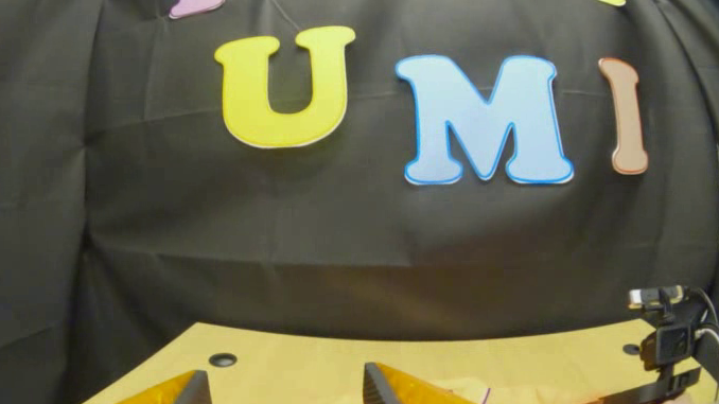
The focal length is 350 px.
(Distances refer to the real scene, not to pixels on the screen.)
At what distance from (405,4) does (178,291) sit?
951 mm

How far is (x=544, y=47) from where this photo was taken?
62.9 centimetres

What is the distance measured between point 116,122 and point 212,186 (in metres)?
0.386

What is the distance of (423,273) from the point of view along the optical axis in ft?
2.252

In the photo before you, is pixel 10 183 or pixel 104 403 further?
pixel 10 183

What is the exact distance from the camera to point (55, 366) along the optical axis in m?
0.554

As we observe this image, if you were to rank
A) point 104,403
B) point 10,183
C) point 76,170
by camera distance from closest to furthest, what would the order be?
point 104,403, point 10,183, point 76,170

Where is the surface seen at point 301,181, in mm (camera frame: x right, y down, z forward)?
(-118, -48, 693)

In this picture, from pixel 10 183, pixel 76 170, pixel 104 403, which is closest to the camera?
pixel 104 403

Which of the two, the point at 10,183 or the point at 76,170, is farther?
the point at 76,170

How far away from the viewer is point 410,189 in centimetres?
68.3

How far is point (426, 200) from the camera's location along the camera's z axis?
0.683 meters

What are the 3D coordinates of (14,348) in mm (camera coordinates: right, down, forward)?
(-849, 430, 435)

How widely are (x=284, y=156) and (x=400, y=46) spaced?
372 mm

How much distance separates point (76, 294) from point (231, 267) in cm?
54.4

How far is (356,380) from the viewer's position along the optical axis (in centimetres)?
54.0

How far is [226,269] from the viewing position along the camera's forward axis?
2.343ft

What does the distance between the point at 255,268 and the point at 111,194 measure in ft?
1.544

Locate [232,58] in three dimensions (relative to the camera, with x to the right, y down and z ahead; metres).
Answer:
(-0.273, -0.383, 0.680)

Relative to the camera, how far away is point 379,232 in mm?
689

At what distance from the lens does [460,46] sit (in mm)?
653

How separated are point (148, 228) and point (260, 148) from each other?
1.219ft
